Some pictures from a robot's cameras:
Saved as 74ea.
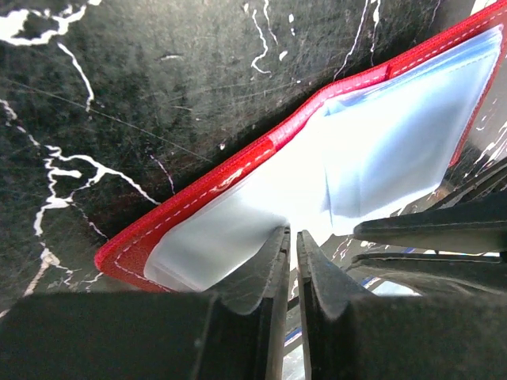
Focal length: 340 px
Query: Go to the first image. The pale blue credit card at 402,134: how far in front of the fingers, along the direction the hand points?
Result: 2.2 cm.
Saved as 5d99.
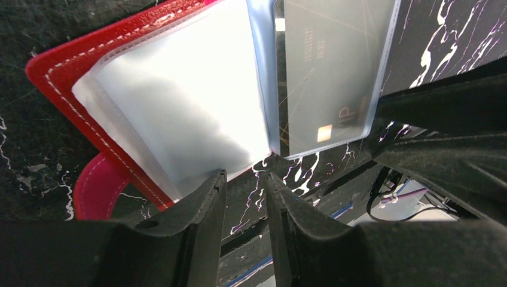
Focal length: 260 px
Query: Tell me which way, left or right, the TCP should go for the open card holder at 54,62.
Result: Left.
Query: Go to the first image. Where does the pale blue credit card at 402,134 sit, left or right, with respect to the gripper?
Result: Right.
